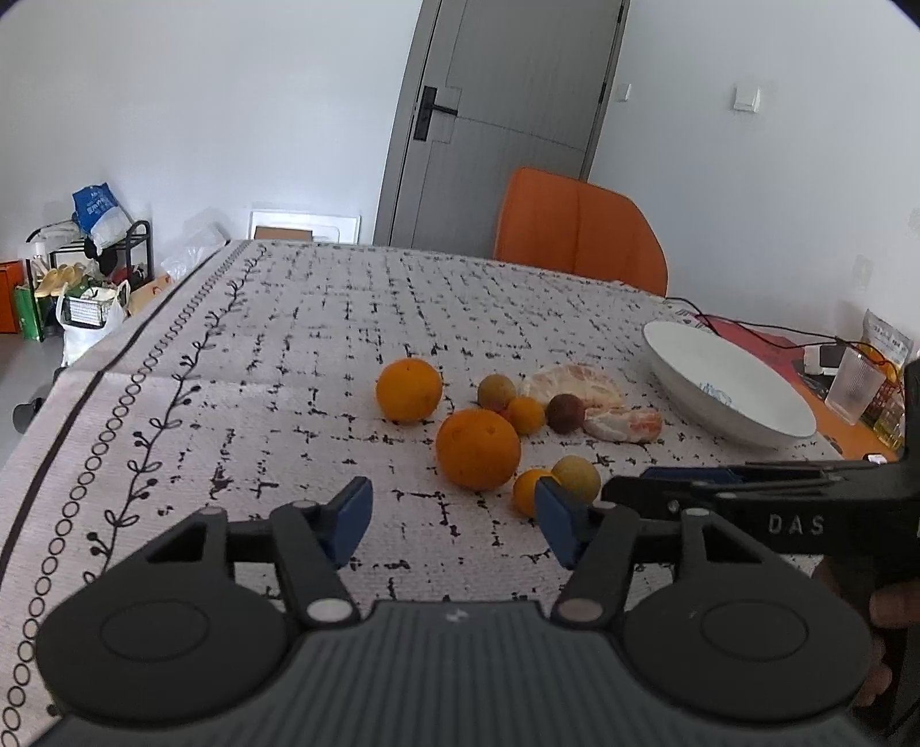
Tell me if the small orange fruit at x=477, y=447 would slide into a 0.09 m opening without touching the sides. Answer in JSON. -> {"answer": true}
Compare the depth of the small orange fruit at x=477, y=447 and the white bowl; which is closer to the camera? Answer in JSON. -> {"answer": "small orange fruit"}
